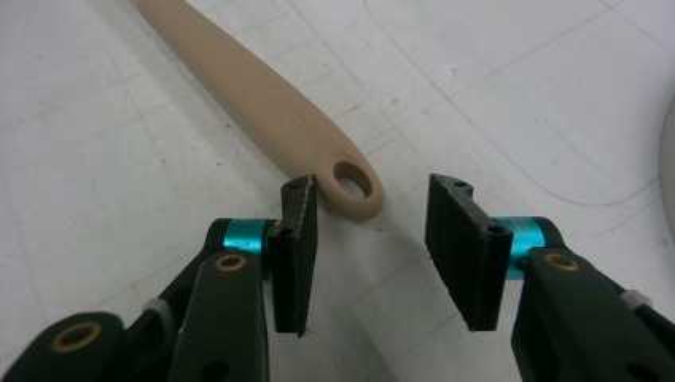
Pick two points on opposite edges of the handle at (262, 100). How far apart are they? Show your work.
Real size: about 2.1 cm
Edge pixels: (239, 124), (283, 80)
Size in the image = sqrt((283 - 239)^2 + (124 - 80)^2) = 62 px
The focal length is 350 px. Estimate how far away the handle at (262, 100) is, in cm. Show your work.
Depth = focal length * real size / size in the image = 350 * 2.1 / 62 = 11.9 cm
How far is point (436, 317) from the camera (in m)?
0.102
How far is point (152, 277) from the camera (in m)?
0.105
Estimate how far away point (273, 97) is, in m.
0.116
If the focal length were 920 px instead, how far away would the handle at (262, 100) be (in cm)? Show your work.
Depth = focal length * real size / size in the image = 920 * 2.1 / 62 = 31.2 cm
